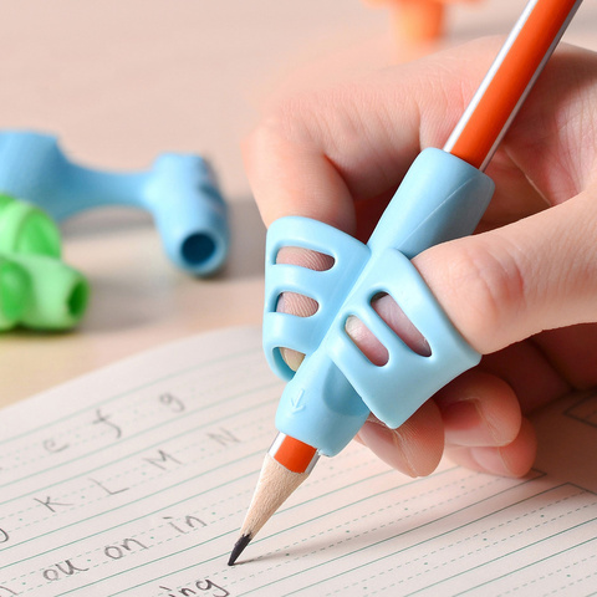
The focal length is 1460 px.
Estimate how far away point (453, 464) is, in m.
0.276
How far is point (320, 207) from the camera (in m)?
0.260
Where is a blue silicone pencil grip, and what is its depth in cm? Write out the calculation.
Pixel: (351, 294)
Endpoints: (301, 438), (450, 154)
Span in pixels = √((450 − 301)² + (438 − 154)²) = 321 px
Actual span ≈ 5.2 cm
Depth = focal length × actual span / span in pixels = 1460 × 5.2 / 321 = 23.7 cm
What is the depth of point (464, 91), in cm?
27.3
